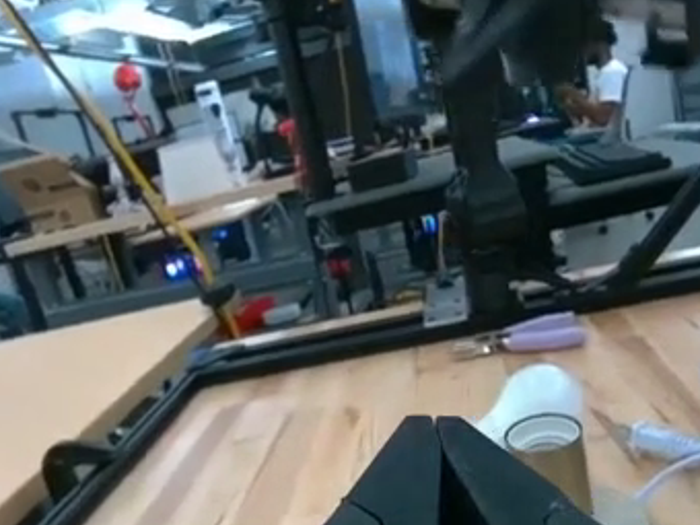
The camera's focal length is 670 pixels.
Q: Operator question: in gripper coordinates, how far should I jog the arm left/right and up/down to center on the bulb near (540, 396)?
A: right: 9.1 centimeters and down: 13.1 centimeters
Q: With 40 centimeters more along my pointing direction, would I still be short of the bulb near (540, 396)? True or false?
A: false
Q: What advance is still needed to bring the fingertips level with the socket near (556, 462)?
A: 19.3 centimeters
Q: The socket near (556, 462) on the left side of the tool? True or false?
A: false
